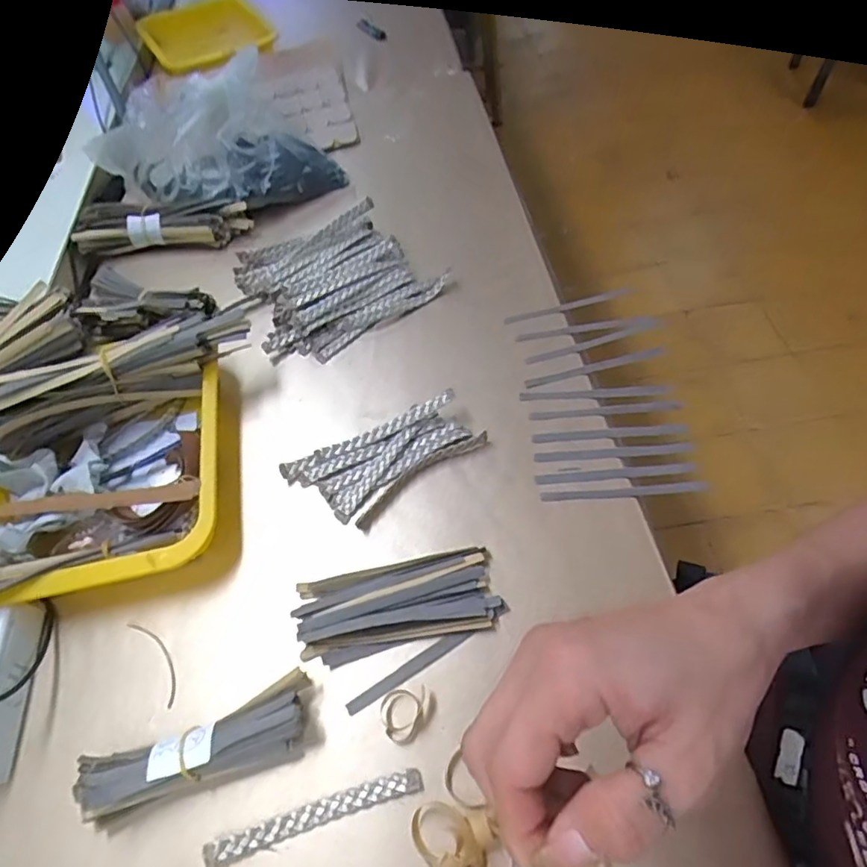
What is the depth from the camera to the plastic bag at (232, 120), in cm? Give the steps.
Opposite edges: (90, 160), (336, 162)
True size across the view ~ 29.9 cm
Size in the image = sqrt((336 - 90)**2 + (162 - 160)**2) = 246 px
Focal length ~ 580 px
Distance from the camera = focal length * true size / size in the image = 580 * 29.9 / 246 = 70.5 cm
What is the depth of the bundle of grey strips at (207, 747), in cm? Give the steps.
Opposite edges: (76, 802), (306, 709)
True size across the view ~ 16.3 cm
Size in the image = sqrt((306 - 76)**2 + (802 - 709)**2) = 248 px
Distance from the camera = focal length * true size / size in the image = 580 * 16.3 / 248 = 38.1 cm
